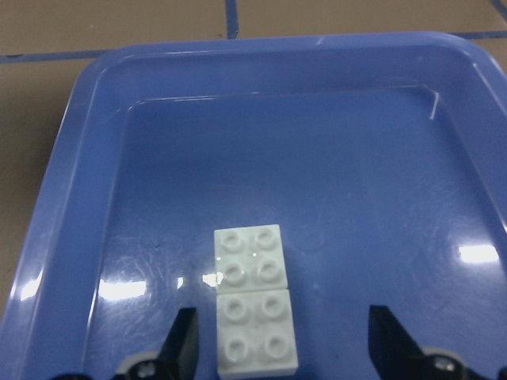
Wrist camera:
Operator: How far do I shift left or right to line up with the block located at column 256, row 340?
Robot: left by 1.1 cm
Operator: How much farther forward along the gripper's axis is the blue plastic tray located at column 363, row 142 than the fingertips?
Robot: 8.6 cm
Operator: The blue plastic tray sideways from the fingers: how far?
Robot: right by 5.7 cm
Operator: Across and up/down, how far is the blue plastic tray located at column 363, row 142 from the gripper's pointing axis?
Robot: right by 5.7 cm, then up by 7.9 cm
